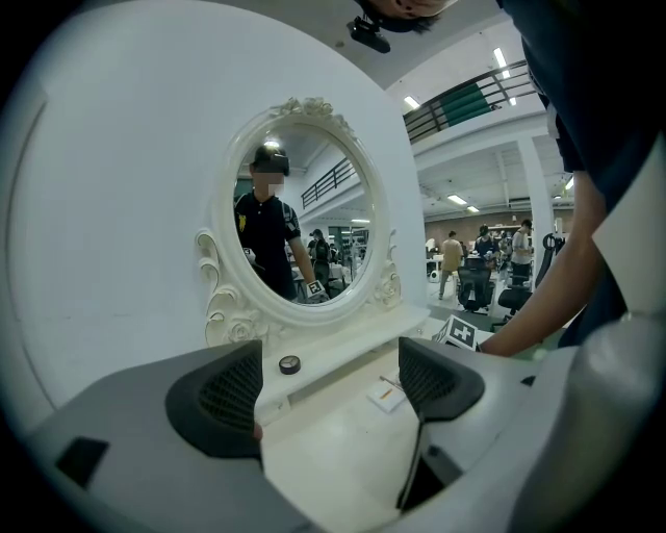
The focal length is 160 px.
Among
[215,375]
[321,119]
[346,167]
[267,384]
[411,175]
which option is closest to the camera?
[215,375]

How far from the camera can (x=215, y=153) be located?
28.4 cm

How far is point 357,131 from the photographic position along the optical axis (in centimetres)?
51.0

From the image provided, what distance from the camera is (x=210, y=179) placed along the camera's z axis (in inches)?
11.15

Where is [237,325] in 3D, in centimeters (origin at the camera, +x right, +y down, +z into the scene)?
(-21.0, 14.1, 31.2)

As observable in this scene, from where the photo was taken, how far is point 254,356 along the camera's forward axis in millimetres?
74

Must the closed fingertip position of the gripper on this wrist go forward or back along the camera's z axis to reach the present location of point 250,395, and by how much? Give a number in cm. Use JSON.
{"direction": "back", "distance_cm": 4.8}

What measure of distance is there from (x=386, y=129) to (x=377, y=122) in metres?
0.072

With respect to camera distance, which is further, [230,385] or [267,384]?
[267,384]

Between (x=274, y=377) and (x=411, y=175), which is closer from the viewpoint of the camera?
(x=274, y=377)

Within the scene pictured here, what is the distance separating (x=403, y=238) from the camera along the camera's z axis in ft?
2.194

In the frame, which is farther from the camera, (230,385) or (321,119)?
(321,119)

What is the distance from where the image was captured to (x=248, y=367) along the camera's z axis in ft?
0.219

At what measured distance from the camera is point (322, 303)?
452 mm

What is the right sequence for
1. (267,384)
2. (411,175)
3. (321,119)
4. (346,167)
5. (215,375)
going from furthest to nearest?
(411,175), (346,167), (321,119), (267,384), (215,375)

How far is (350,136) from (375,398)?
77.1 cm

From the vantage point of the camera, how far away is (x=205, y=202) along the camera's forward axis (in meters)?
0.284

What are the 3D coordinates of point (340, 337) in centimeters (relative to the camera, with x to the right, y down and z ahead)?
(3.0, 22.7, 44.8)

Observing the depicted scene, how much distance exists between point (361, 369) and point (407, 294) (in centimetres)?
42.8

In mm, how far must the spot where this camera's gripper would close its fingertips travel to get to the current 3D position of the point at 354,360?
432

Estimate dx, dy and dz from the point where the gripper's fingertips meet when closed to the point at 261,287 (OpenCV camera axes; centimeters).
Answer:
(-16.5, 0.4, 22.9)

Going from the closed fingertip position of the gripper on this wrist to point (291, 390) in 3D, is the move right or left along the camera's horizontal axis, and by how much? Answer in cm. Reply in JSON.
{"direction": "left", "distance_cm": 8.7}

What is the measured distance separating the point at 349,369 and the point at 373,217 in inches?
20.56

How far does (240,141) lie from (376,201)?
0.470 metres

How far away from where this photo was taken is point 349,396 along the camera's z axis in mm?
318

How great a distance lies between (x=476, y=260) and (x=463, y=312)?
883mm

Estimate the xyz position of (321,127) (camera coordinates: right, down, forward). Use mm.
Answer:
(-32, -446, 421)
